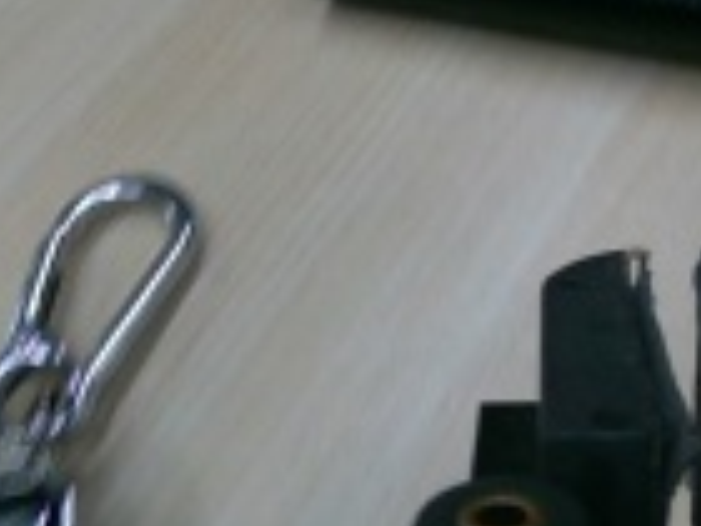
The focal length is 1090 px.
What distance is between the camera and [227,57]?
192 mm

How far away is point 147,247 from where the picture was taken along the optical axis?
17.3cm

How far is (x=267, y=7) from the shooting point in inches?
7.77

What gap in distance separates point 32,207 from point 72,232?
0.01m

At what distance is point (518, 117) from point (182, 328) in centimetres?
6.1

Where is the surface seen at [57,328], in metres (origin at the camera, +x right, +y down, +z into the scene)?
(-0.041, 0.009, 0.168)

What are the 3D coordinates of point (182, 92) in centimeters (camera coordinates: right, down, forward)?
(-2.7, -2.8, 19.0)

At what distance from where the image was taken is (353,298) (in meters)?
0.16

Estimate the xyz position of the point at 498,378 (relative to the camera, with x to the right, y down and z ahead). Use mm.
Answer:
(21, 16, 151)

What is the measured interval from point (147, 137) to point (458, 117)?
0.165 feet

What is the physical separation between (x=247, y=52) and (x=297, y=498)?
8.1 centimetres

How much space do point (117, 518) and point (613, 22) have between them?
10.2 centimetres

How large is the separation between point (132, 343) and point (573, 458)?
0.10 m

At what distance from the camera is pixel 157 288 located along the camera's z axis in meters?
0.17

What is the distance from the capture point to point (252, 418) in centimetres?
15.5

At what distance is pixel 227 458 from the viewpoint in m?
0.15

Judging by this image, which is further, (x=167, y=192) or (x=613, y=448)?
(x=167, y=192)

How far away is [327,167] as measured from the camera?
176 millimetres

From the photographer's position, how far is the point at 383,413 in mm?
152
